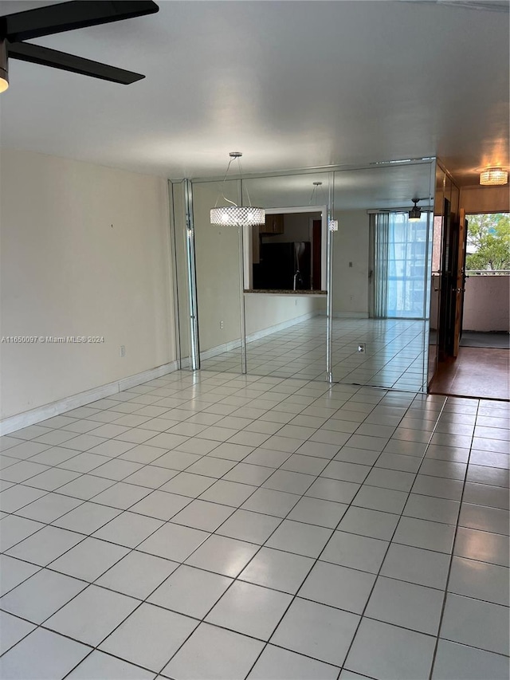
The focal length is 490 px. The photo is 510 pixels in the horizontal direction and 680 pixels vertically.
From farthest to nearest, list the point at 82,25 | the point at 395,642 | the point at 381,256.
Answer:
the point at 381,256
the point at 395,642
the point at 82,25

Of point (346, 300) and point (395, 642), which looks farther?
point (346, 300)

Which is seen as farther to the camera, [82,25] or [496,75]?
[496,75]

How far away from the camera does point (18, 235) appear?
3871 millimetres

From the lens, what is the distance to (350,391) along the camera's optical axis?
4.95 meters

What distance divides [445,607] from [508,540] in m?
0.62

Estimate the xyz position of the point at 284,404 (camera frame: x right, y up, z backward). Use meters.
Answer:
(0.28, -0.59, -4.55)

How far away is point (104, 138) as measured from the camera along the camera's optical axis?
140 inches

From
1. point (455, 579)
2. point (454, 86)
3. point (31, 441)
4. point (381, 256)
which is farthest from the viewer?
point (381, 256)

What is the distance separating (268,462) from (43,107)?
2531mm

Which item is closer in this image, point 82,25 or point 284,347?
point 82,25

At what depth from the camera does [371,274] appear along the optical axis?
580 cm

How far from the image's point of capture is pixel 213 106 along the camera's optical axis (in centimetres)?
279

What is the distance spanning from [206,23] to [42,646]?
7.61 feet

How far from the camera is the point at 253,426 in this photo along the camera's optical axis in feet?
13.1

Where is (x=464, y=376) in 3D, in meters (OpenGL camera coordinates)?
(2.29, -0.40, -5.43)

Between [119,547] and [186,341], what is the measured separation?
379cm

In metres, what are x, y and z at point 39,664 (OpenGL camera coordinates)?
(-0.74, -1.11, -1.70)

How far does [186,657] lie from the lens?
1718 millimetres

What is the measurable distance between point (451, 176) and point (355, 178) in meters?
1.35

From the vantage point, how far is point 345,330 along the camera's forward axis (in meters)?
5.51

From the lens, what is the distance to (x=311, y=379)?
5438 mm

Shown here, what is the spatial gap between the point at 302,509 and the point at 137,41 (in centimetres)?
233
